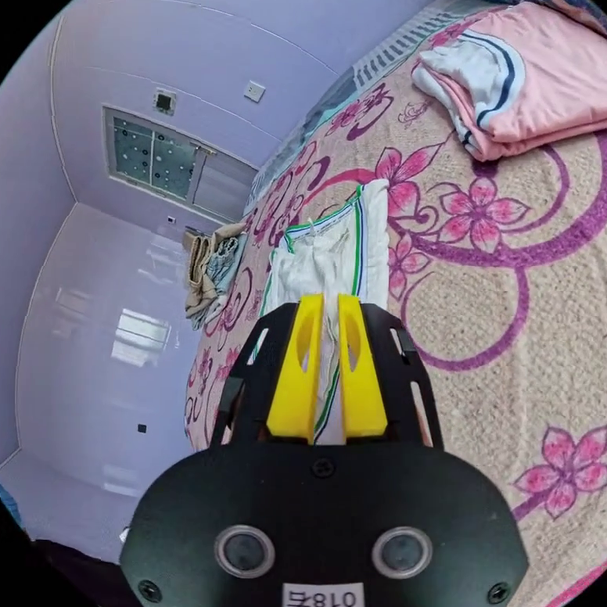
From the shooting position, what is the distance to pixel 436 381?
0.462ft

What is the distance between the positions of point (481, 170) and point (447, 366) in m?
0.179

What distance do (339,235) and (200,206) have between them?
92.35 inches

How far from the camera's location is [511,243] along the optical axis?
0.367ft

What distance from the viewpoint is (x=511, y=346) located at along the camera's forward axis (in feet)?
0.331

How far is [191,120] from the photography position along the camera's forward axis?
1156 mm

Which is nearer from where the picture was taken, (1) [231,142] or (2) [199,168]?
(1) [231,142]

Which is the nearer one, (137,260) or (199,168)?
(199,168)

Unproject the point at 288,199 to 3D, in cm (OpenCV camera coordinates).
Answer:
(-4.8, -29.3, 58.8)

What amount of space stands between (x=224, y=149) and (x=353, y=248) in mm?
1721

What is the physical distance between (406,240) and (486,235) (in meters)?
0.082

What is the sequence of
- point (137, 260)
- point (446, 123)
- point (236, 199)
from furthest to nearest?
point (137, 260) > point (236, 199) > point (446, 123)

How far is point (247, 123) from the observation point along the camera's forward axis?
1.177 m

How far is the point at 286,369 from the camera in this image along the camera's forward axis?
0.079m

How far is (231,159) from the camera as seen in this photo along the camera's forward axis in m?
1.492

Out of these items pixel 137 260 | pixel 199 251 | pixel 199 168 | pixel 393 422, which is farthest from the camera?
pixel 137 260

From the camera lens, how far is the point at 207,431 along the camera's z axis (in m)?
0.578

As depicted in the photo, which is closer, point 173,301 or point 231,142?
point 231,142

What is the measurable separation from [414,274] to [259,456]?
18.7 centimetres

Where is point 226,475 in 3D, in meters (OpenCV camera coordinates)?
(-0.020, 0.042, 0.044)

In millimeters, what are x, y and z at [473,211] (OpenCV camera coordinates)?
(143, -79, 142)

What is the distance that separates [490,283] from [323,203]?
338 mm

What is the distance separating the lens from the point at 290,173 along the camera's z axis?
707 mm
